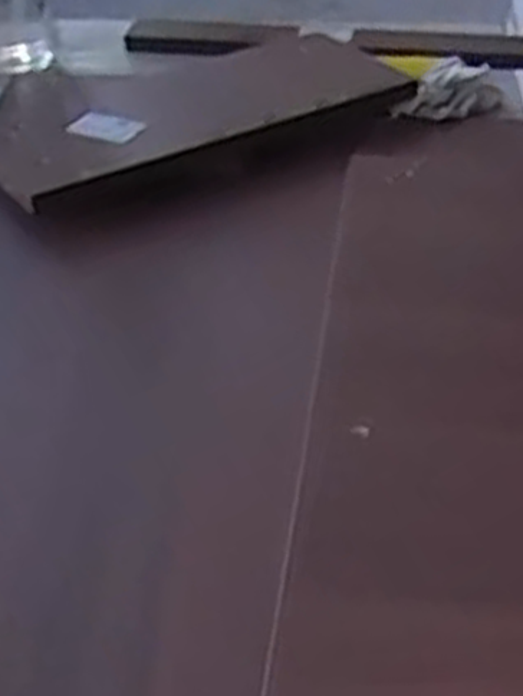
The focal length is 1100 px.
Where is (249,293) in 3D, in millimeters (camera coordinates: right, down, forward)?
(-11, -52, 1106)

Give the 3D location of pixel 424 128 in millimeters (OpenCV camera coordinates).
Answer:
(163, -215, 1120)

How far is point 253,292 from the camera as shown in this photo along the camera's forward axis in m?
1.107

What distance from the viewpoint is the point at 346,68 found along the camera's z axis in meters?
1.343

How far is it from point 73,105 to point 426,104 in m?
0.349

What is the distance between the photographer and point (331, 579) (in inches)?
23.27

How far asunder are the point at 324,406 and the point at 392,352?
8.7cm

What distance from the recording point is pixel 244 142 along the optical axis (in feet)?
3.415

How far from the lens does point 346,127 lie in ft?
3.594

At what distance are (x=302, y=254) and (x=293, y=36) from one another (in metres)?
0.278

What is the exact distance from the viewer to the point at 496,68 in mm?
1206

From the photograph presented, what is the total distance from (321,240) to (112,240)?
22.5cm

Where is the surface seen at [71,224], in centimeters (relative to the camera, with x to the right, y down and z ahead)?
(-16.2, -10.3, 98.2)

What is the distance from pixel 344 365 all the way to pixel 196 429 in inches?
13.84

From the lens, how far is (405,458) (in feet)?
2.227

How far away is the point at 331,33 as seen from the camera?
1307mm

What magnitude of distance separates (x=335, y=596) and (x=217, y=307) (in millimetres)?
529

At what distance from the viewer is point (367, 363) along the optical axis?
76.1 cm
